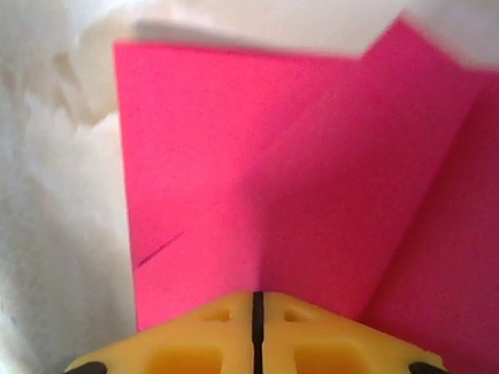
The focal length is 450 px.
In the wrist image, what vertical offset does the paper at [294, 175] have from the end effector's pointing axis in m? Round it.
Answer:
About 0.03 metres up.
